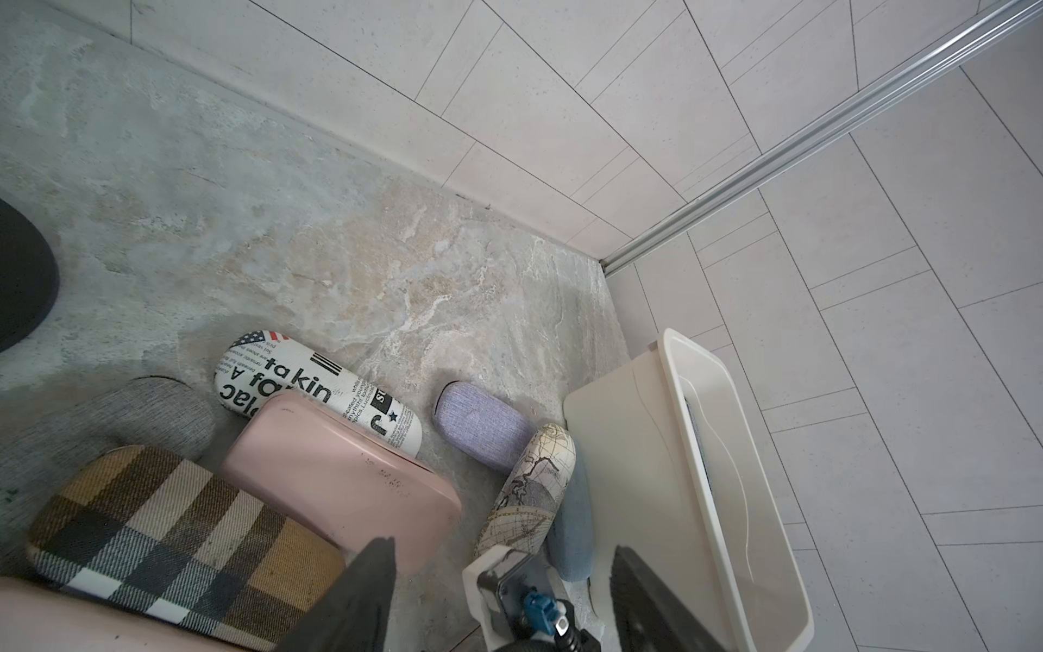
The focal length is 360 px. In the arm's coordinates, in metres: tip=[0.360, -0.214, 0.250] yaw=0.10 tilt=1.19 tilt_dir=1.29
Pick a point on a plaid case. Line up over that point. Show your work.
Plaid case: at (169, 525)
Spot straight below the gripper: (286, 575)
Error right in the image ≈ -0.063 m
Error up in the image ≈ 0.018 m
Image right, in the arm's axes = (cos(yaw), sin(yaw)) = (cos(0.10), sin(0.10)) = (0.995, 0.100)
Image up, in the arm's axes = (-sin(yaw), cos(yaw)) = (-0.100, 0.995)
Move = error right × image right + error up × image up = -0.063 × (0.995, 0.100) + 0.018 × (-0.100, 0.995) = (-0.064, 0.012) m
New position = tip + move = (0.360, -0.214) + (-0.064, 0.012) = (0.296, -0.202) m
Length of the move = √((-0.064)² + 0.012²) = 0.065 m
Lined up before the move (within 0.02 m)? 0.065 ≥ 0.02, so no
